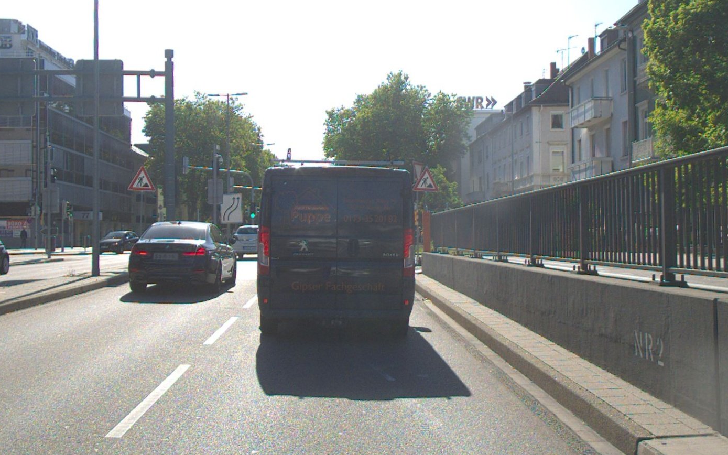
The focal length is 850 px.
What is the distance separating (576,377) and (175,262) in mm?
10583

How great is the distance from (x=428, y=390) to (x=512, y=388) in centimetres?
78

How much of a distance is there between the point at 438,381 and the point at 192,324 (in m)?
5.32

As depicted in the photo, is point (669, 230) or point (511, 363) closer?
point (669, 230)

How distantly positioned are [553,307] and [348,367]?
8.47 ft

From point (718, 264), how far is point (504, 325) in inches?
200

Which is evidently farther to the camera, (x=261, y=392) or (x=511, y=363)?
(x=511, y=363)

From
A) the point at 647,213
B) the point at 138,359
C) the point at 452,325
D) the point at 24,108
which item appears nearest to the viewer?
the point at 647,213

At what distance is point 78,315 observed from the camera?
13.4 meters

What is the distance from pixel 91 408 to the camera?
22.2 feet

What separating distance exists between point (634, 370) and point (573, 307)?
5.95 feet

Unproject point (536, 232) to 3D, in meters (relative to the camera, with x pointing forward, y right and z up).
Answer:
(11.93, 2.44, -0.06)

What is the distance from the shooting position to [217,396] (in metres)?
7.42

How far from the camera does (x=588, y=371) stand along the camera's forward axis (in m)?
7.68

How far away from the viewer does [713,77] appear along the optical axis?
23273 millimetres

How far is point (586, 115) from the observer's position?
173 feet

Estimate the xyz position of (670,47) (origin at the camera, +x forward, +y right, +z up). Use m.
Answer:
(23.36, 8.45, 4.73)

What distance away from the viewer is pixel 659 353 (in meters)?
6.69

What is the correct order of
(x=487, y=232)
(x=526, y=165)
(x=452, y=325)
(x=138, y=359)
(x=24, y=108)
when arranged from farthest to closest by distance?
(x=526, y=165)
(x=24, y=108)
(x=487, y=232)
(x=452, y=325)
(x=138, y=359)

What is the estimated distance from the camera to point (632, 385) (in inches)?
280

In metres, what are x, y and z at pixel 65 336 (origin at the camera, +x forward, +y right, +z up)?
(10.93, -3.86, -1.35)

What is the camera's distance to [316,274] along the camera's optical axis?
10.5 metres

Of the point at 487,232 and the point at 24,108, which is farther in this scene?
the point at 24,108
